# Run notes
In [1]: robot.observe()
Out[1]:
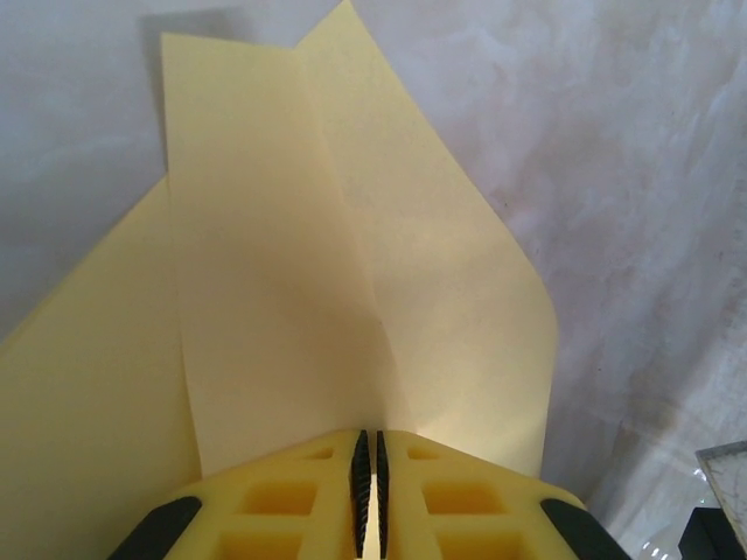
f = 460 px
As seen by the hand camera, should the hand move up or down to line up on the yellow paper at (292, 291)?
Shift up, then it points at the yellow paper at (292, 291).
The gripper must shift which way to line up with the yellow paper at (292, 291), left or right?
It's left for the yellow paper at (292, 291).
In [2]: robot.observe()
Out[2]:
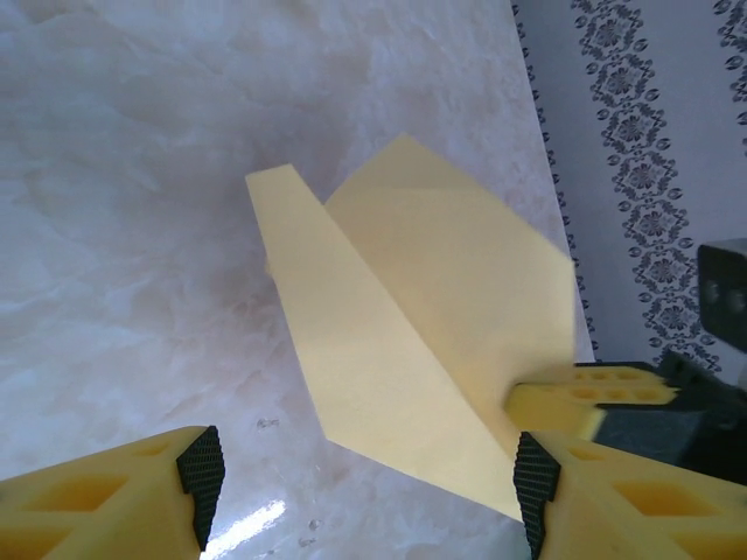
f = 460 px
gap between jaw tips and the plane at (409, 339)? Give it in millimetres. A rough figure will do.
Roughly 82 mm.
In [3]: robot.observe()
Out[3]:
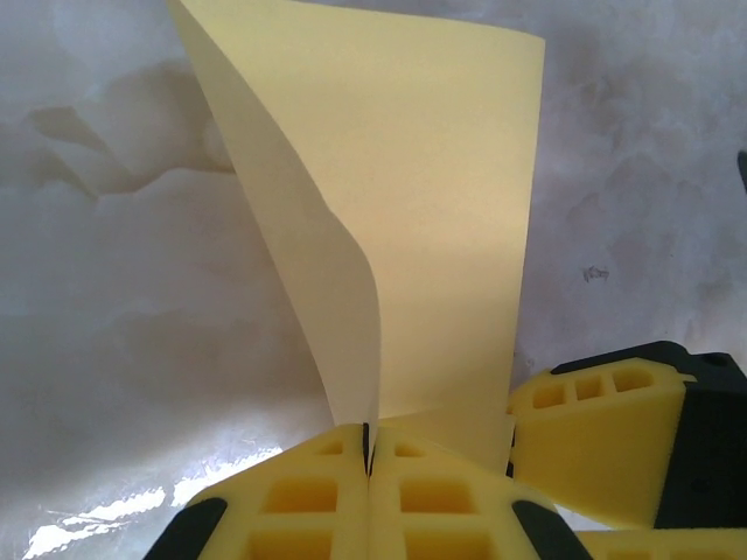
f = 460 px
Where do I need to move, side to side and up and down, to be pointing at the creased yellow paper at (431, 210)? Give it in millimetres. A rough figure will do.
19 mm to the right and 29 mm up in the gripper frame.
